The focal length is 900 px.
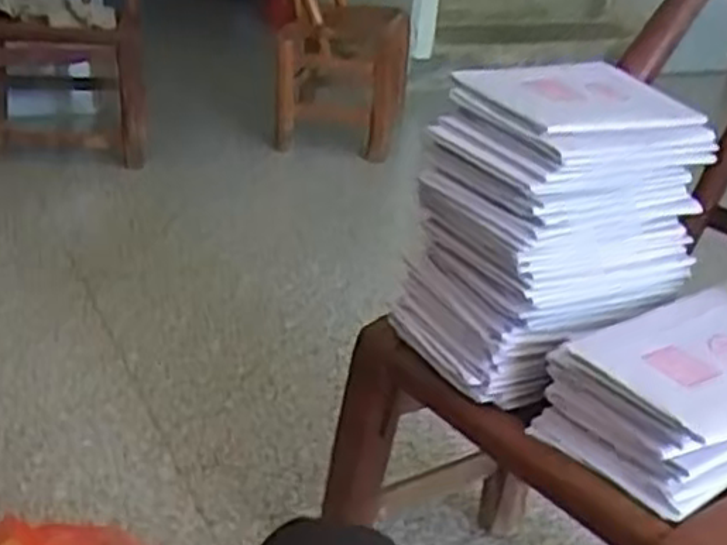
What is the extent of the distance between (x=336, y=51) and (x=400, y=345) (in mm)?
1628

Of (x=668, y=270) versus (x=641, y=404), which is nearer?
(x=641, y=404)

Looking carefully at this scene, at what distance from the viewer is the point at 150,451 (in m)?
1.146

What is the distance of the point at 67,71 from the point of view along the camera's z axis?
2011 millimetres

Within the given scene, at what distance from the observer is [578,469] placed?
0.700 metres

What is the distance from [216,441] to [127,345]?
1.096 ft

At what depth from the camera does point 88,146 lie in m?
1.912

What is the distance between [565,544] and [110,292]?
819 millimetres

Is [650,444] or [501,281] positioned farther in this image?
[501,281]

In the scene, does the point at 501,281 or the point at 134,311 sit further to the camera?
the point at 134,311

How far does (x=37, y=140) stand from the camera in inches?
75.14

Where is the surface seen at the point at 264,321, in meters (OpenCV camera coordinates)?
(-0.167, 0.082, 1.520)

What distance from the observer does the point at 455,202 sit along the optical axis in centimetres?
73.9

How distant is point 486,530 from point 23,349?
0.736 metres

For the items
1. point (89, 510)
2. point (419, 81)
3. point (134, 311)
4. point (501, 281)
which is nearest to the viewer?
point (501, 281)

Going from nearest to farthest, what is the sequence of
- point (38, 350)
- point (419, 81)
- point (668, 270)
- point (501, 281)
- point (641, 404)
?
point (641, 404)
point (501, 281)
point (668, 270)
point (38, 350)
point (419, 81)

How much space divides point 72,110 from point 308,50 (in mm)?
607

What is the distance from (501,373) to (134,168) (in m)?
1.400

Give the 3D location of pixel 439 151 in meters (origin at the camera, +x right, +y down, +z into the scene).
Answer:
(0.064, -0.102, 0.769)

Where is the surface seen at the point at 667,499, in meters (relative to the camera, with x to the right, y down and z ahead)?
(0.215, 0.161, 0.662)

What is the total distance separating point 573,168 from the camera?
0.710 m

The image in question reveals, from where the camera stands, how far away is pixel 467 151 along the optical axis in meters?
0.740

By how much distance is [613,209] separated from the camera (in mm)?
759
